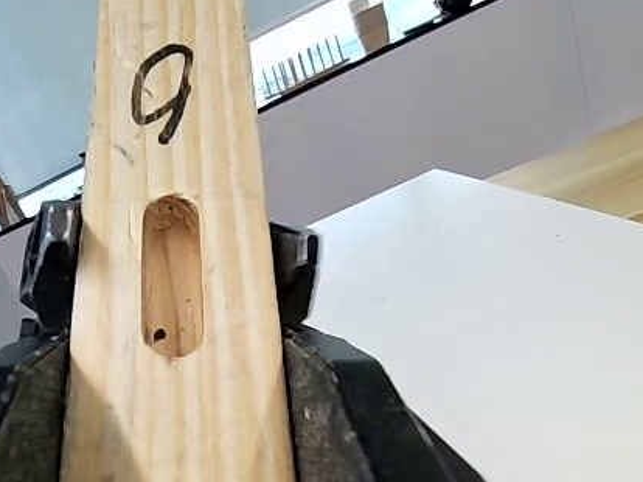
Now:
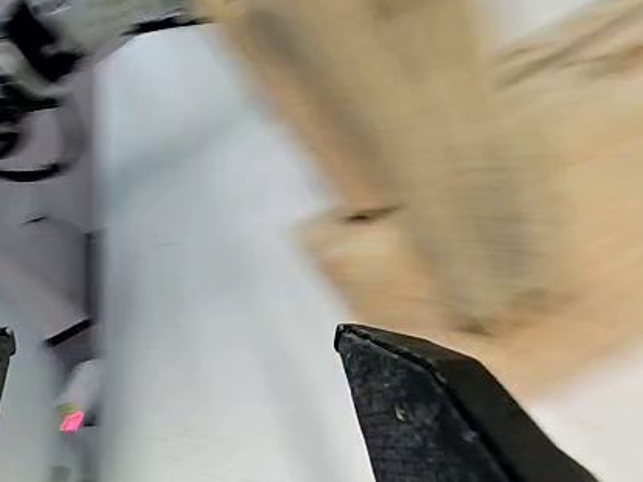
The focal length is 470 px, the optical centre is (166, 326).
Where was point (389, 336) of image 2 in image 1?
on the gripper
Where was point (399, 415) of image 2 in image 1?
on the gripper
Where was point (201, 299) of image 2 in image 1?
out of view
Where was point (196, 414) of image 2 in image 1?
out of view
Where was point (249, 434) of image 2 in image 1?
out of view
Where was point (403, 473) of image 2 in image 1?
on the gripper
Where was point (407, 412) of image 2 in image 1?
on the gripper
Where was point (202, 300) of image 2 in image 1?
out of view
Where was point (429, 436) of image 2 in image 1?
on the gripper
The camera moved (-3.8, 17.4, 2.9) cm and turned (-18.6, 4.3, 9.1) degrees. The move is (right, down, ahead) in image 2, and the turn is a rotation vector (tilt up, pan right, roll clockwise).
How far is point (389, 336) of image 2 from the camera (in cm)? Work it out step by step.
Same point in image 1: it moves with the camera, so can't triangulate
Depth ≈ 8.6 cm
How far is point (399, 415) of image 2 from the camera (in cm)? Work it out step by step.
Same point in image 1: it moves with the camera, so can't triangulate
Depth ≈ 7.5 cm
